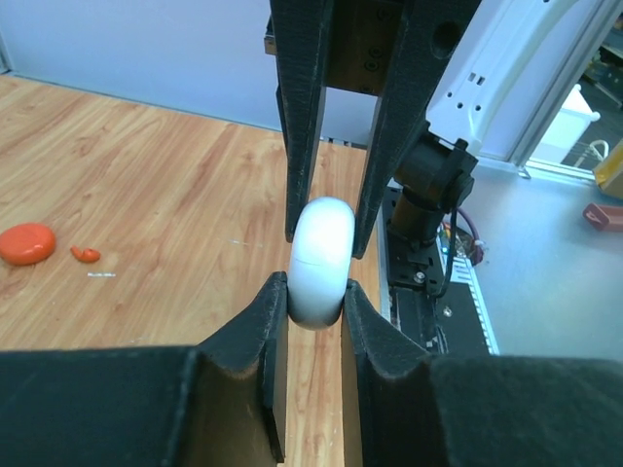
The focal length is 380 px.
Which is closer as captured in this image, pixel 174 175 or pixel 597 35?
pixel 174 175

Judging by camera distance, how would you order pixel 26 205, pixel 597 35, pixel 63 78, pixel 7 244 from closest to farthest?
pixel 7 244 → pixel 26 205 → pixel 597 35 → pixel 63 78

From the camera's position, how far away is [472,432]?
1.33 inches

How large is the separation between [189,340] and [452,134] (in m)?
0.34

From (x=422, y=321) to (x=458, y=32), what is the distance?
0.35 m

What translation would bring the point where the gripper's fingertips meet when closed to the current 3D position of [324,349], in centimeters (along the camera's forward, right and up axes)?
(22.0, 0.8, -9.1)

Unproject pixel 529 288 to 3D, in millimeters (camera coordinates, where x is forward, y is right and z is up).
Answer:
(488, 274, -67)

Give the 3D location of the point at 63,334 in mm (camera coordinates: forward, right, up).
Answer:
(331, -224, -86)

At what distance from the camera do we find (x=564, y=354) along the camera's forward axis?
1.368 ft

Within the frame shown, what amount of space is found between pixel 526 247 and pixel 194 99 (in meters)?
0.65

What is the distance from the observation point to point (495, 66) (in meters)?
0.38

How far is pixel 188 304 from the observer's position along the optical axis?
1.243 ft

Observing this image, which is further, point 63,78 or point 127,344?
point 63,78

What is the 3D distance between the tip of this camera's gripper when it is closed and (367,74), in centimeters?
9.2

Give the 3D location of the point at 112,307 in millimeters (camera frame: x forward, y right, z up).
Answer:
(359, -195, -68)

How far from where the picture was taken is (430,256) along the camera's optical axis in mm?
489

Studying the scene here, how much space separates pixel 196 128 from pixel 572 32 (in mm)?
635

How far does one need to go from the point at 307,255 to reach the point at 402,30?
2.92 inches

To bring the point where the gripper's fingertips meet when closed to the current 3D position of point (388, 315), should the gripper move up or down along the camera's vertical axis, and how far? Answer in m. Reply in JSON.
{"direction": "down", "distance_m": 0.068}

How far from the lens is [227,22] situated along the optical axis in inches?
25.66

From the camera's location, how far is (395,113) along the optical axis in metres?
0.12

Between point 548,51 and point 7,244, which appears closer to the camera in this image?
point 7,244

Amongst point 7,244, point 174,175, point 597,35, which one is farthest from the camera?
point 597,35

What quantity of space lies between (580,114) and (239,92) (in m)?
1.56

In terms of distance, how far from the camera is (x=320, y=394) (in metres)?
0.34

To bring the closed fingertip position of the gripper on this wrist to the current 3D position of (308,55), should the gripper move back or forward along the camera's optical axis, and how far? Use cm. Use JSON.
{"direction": "back", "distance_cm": 3.1}

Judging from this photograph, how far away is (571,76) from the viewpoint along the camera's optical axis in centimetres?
64.4
